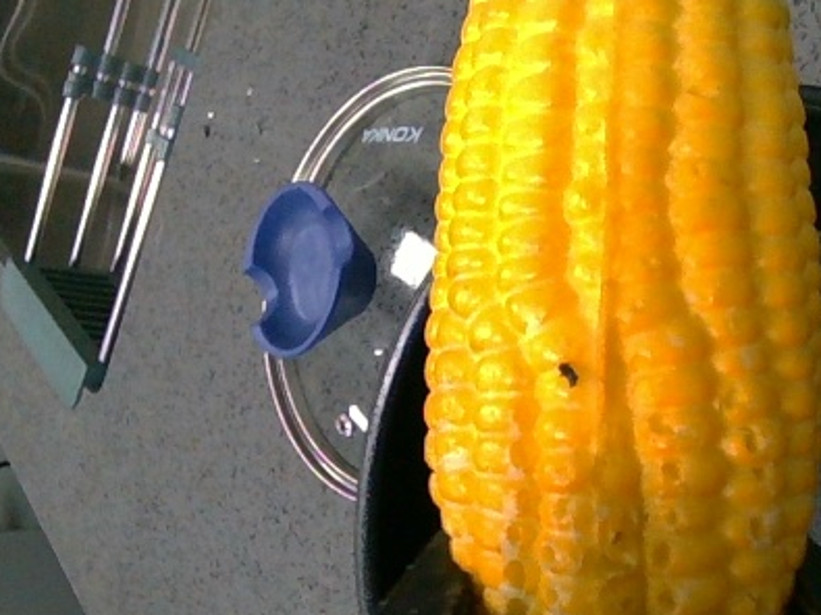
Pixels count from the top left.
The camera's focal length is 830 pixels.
Query: Estimate how much forward motion is left before the fingertips come level with the lid @ (375,154). Tell me briefly.
Result: The lid @ (375,154): 258 millimeters.
Query: I'm the arm. In my wrist camera, how far is the corn above or below where I'm pointing? Tell me briefly.
Result: 25 millimeters up.
Query: Is the lid @ (375,154) located on the left relative to the gripper in this image? Reply YES or NO.
Result: YES
